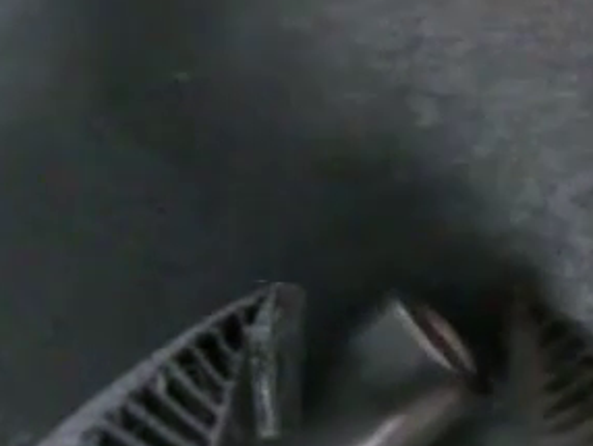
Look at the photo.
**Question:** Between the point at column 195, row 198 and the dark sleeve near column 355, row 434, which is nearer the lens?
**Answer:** the dark sleeve near column 355, row 434

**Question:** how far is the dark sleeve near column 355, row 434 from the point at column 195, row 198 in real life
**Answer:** about 5.0cm

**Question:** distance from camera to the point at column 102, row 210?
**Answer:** about 16.4cm

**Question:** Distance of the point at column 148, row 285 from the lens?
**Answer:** about 16.1cm

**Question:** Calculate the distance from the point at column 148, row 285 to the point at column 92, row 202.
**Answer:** about 1.8cm

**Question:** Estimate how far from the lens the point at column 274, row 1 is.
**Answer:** about 14.9cm

